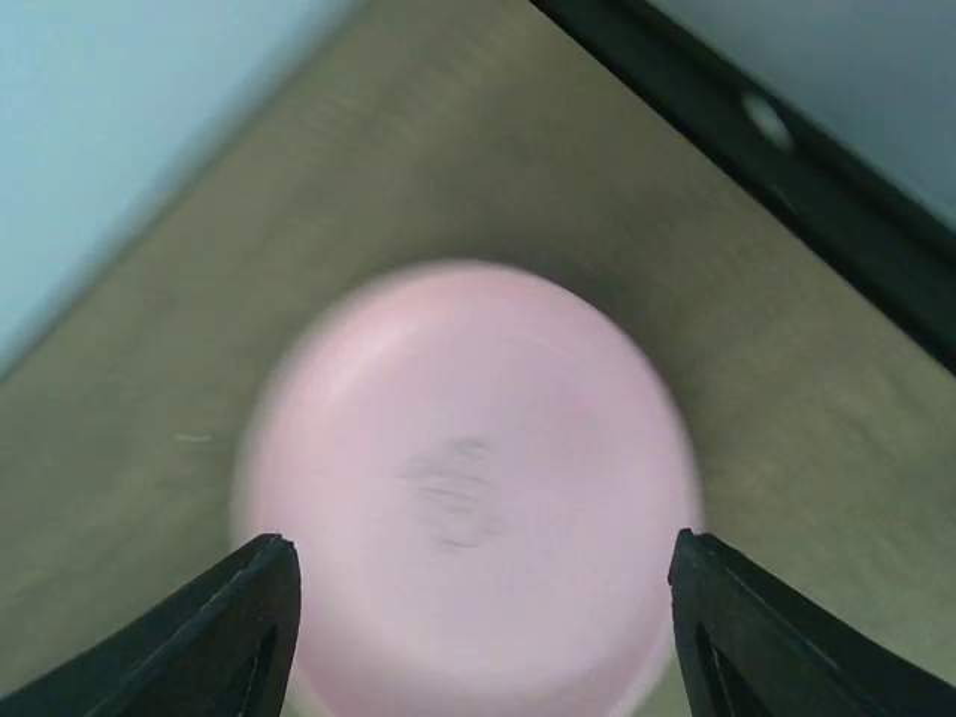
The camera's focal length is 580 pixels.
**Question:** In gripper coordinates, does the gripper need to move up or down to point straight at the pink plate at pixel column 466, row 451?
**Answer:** down

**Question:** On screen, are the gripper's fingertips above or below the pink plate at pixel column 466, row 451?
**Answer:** below

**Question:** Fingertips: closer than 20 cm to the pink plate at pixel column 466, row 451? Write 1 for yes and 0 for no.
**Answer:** 1

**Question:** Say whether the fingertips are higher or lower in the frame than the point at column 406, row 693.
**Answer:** higher

